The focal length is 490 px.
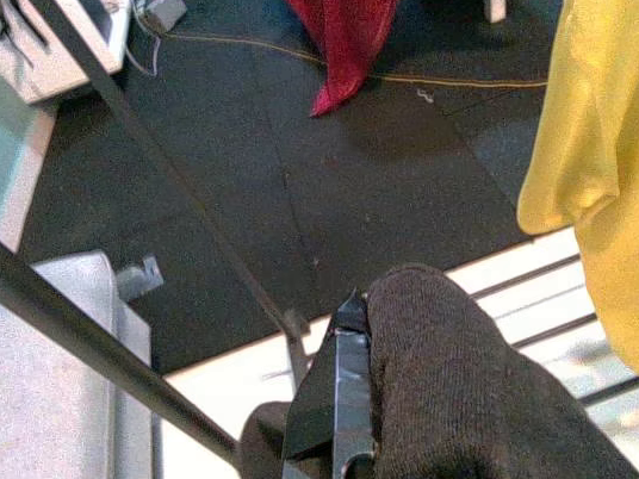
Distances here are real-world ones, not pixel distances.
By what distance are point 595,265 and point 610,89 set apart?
22.0cm

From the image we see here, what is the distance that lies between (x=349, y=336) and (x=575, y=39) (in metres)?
0.334

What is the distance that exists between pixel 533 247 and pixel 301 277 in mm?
458

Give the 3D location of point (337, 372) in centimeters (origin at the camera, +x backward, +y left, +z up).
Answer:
(-7.8, -0.3, -2.1)

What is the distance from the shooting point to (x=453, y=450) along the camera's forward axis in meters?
0.060

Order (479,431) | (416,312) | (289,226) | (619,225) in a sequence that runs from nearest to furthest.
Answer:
1. (479,431)
2. (416,312)
3. (619,225)
4. (289,226)

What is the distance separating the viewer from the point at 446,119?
1.193 meters

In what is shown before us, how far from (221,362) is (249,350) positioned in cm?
6.1

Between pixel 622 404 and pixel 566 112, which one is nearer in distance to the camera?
pixel 566 112

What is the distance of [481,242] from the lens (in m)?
0.914

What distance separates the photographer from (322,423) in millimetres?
70

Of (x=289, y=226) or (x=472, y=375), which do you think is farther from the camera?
(x=289, y=226)

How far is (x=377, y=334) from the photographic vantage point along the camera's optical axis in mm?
86

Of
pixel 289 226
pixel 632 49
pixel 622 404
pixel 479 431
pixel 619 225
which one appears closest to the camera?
pixel 479 431

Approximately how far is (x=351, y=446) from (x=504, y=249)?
2.936ft

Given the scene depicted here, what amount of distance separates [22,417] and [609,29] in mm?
716

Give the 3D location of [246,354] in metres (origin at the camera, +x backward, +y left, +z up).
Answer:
(-0.948, 0.143, -0.224)

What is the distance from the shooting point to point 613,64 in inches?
12.82

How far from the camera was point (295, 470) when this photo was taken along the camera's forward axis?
7.0cm

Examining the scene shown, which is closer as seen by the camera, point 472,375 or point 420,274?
point 472,375

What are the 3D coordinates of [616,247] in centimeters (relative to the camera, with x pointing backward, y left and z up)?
(-45.5, -29.2, -0.8)

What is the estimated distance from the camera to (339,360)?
0.265 feet

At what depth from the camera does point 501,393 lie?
7.0 centimetres
